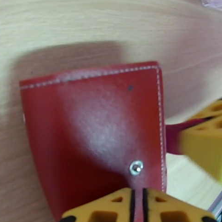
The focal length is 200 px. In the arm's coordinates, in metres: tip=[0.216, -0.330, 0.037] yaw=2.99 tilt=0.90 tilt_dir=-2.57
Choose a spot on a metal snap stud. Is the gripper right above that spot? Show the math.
Metal snap stud: pixel (136, 167)
Going straight down, the gripper lands at: (105, 180)
Error right in the image: about 0.002 m
Error up in the image: about 0.014 m
Image right, in the arm's axes = (cos(yaw), sin(yaw)) = (cos(2.99), sin(2.99)) = (-0.989, 0.151)
Image up, in the arm's axes = (-sin(yaw), cos(yaw)) = (-0.151, -0.989)
Move = error right * image right + error up * image up = 0.002 * (-0.989, 0.151) + 0.014 * (-0.151, -0.989) = (-0.004, -0.014) m
Goal = tip + move = (0.216, -0.330) + (-0.004, -0.014) = (0.212, -0.344) m
Distance to move = sqrt((-0.004)^2 + (-0.014)^2) = 0.015 m
Lined up (within 0.02 m)? 0.015 < 0.02, so yes
